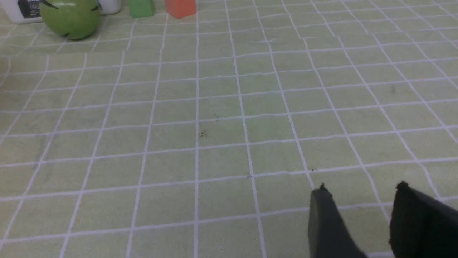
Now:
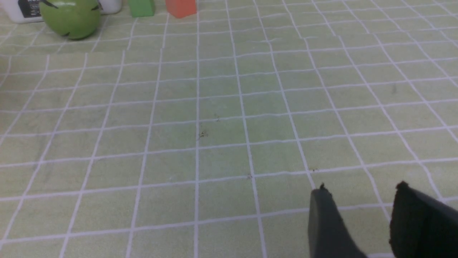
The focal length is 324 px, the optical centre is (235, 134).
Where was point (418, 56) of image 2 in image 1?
[417, 56]
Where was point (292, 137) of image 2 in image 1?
[292, 137]
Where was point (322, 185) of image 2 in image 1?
[322, 184]
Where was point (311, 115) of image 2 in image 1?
[310, 115]
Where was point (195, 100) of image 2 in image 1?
[195, 100]
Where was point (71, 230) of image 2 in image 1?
[71, 230]
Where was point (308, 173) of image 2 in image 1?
[307, 173]
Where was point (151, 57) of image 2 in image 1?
[150, 58]
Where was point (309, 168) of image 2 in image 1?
[308, 168]
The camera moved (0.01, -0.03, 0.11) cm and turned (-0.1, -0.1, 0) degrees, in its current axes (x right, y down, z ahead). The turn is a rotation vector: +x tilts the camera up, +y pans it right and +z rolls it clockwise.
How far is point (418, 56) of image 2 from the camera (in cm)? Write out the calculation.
Match in image 1: (417, 56)
Lens distortion: small
Corrected for the turn = (417, 56) rotated by (0.1, 0.1, 0) degrees = (418, 55)
Parallax in y = 55 - 56 = -1 px, too small to triangulate
Depth by eye ≈ 39.9 cm
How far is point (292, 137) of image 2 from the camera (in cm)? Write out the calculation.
Match in image 1: (292, 137)
Lens distortion: small
Corrected for the turn = (292, 137) rotated by (0.1, 0.1, 0) degrees = (293, 136)
Parallax in x = 293 - 292 = 1 px, too small to triangulate
Depth by eye ≈ 30.8 cm
